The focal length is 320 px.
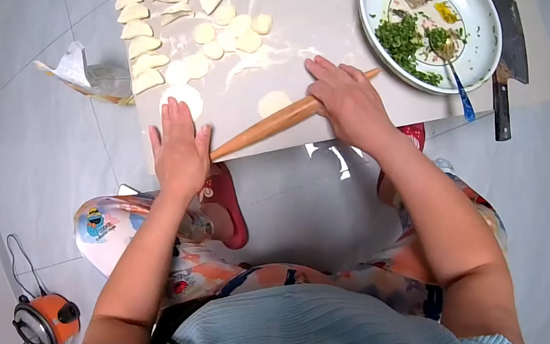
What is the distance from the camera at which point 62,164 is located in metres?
0.94

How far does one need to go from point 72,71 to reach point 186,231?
17.83 inches

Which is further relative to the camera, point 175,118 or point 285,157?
point 285,157

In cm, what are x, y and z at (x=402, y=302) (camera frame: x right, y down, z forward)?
(19.7, 18.7, 42.0)

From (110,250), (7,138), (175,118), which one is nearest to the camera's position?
(110,250)

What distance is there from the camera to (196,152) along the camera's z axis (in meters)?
0.46

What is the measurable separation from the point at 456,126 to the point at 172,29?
0.75 meters

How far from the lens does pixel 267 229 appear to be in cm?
87.2

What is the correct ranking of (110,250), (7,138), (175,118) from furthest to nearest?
(7,138) → (175,118) → (110,250)

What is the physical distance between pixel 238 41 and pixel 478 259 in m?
0.45

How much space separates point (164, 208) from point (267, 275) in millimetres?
187

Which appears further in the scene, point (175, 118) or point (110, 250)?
point (175, 118)

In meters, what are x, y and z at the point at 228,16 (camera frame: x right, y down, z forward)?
(-0.067, -0.259, 0.485)

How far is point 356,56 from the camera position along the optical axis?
47.1 cm

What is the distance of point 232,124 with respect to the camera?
1.670 ft

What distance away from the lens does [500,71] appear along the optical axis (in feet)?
1.42

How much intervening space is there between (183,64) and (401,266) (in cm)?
47.3

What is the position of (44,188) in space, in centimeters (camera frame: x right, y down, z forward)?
(-85.6, 5.9, 96.9)

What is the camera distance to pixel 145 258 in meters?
0.38

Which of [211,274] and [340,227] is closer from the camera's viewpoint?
[211,274]

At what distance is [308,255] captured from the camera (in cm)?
86.5

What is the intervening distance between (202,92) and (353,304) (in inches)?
15.25

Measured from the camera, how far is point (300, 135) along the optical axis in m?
0.48
